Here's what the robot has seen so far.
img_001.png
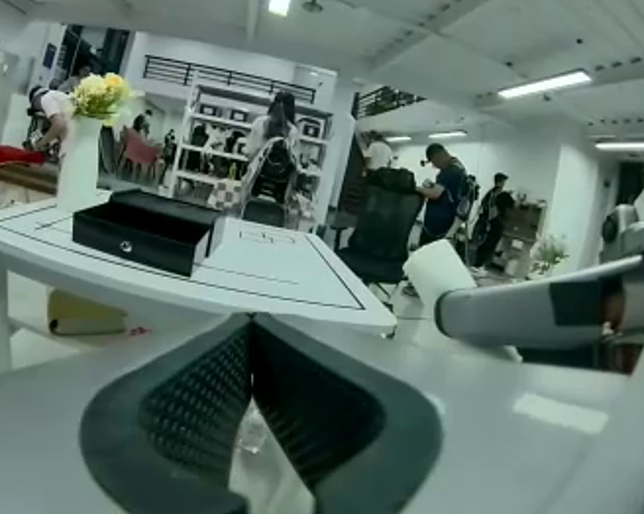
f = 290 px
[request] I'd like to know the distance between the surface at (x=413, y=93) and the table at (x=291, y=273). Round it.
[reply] approx. 15 ft
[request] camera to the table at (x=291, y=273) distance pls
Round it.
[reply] approx. 2 ft
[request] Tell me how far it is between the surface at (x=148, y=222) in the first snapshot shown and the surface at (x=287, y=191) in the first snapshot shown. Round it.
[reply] approx. 5 ft
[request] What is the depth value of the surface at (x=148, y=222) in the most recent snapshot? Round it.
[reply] approx. 2 ft
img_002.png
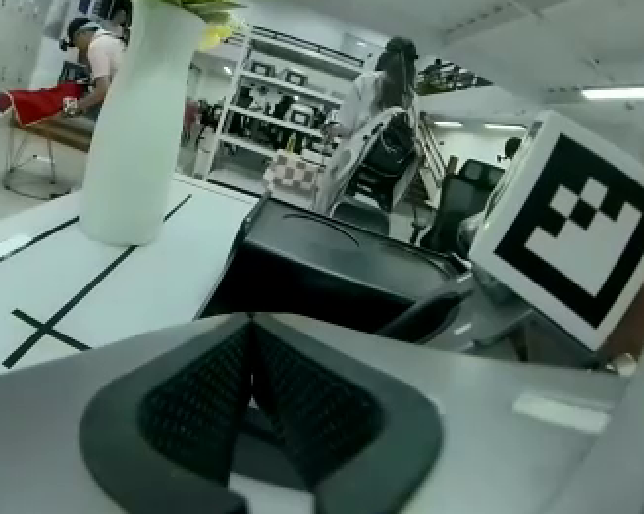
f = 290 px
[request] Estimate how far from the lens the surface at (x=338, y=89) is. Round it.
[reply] approx. 10 ft
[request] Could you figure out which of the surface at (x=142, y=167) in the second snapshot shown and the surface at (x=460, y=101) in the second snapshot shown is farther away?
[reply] the surface at (x=460, y=101) in the second snapshot shown
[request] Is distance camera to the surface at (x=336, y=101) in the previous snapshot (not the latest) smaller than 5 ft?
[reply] no
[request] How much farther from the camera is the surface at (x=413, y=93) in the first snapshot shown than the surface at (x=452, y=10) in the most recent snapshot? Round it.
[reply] 5 ft
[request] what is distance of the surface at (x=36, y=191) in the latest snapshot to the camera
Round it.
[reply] approx. 5 ft
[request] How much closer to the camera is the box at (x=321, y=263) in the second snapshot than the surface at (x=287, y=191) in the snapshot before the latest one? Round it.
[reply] 6 ft
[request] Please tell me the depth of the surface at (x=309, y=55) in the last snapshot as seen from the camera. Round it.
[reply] approx. 9 ft
